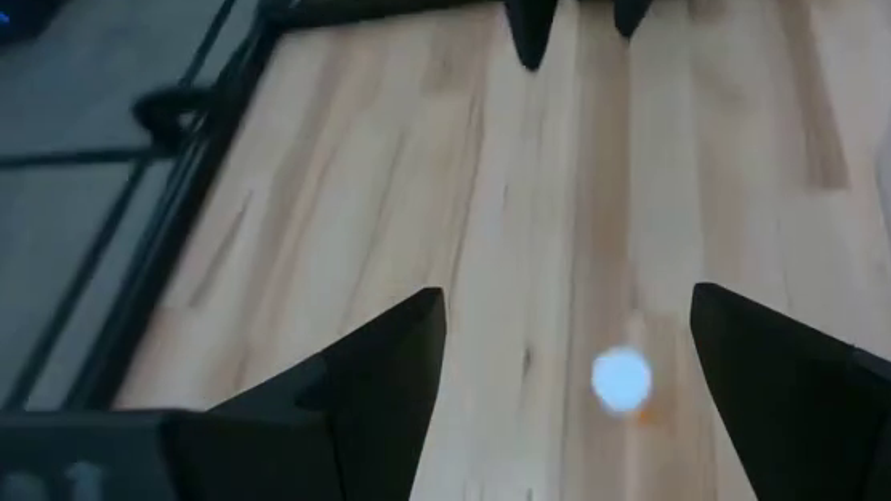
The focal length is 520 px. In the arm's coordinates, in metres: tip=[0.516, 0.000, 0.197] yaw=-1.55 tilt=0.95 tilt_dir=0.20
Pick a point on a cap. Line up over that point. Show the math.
Cap: pixel (624, 378)
Going straight down, the gripper lands at: (628, 455)
Gap right in the picture ≈ 0.004 m
Gap up in the picture ≈ 0.022 m
Picture right, in the arm's axes = (cos(yaw), sin(yaw)) = (cos(-1.55), sin(-1.55)) = (0.021, -1.000)
Picture up, in the arm's axes = (-sin(yaw), cos(yaw)) = (1.000, 0.021)
Move = gap right × picture right + gap up × picture up = 0.004 × (0.021, -1.000) + 0.022 × (1.000, 0.021) = (0.022, -0.004) m
Goal = tip + move = (0.516, 0.000) + (0.022, -0.004) = (0.538, -0.004) m
Length of the move = √(0.022² + (-0.004)²) = 0.022 m
Lined up to begin with (within 0.02 m)? 0.022 ≥ 0.02, so no
